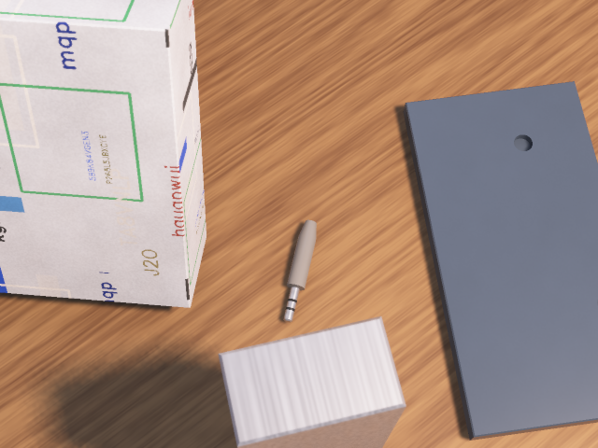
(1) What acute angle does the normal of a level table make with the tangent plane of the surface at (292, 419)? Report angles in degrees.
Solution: 90°
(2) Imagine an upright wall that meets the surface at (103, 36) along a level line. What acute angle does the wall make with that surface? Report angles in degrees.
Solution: 26°
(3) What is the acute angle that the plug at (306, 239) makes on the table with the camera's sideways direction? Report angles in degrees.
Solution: 77°
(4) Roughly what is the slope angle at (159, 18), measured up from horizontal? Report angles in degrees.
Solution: 26°
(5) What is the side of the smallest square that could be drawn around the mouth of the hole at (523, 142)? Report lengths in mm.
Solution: 8 mm
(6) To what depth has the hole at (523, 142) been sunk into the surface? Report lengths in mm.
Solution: 4 mm
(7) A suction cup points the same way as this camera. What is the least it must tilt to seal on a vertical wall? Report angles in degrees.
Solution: 69°
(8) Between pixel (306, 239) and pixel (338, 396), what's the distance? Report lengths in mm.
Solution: 139 mm
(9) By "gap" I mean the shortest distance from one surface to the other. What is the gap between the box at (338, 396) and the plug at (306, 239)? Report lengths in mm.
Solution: 34 mm
